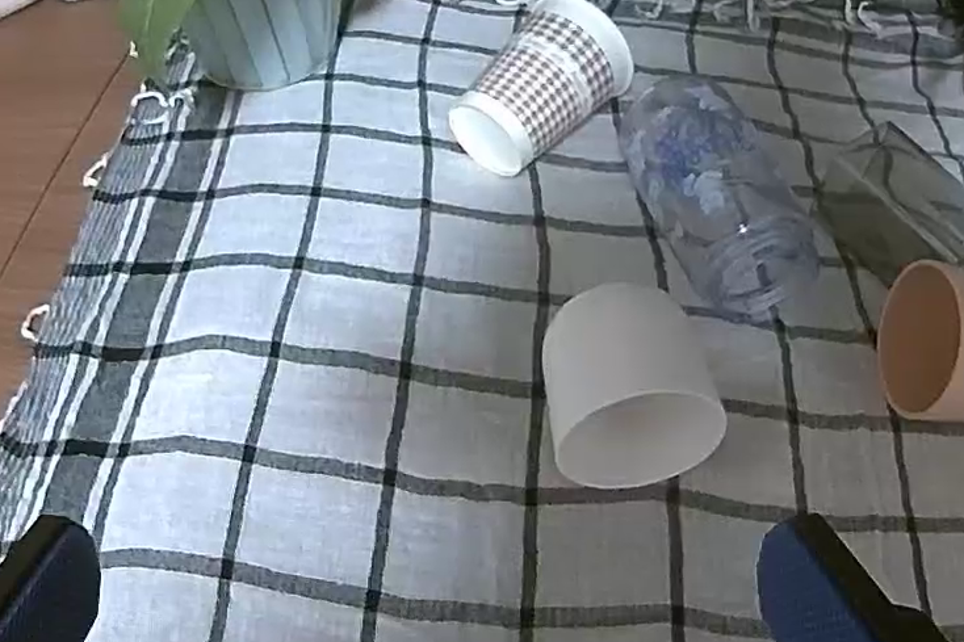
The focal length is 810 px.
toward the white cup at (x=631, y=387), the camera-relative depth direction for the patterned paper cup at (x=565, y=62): closer
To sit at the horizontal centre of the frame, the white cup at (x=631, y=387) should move left.
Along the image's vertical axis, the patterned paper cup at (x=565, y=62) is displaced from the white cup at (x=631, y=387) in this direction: up.
